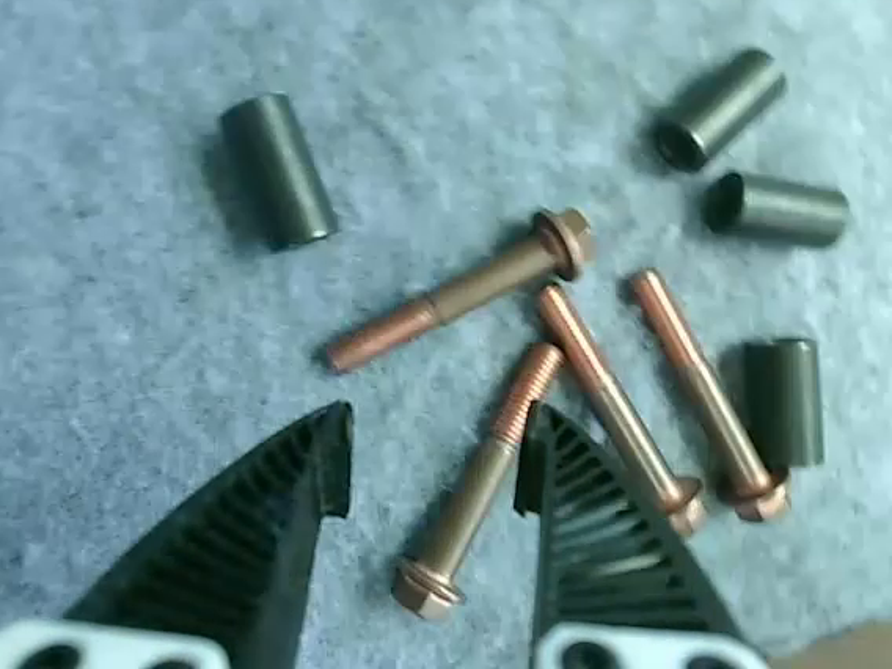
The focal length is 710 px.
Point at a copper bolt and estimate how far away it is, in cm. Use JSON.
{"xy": [426, 589], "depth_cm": 17.0}
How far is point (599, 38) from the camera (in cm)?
19.5
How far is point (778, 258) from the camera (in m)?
0.209
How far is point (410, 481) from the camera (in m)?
0.182
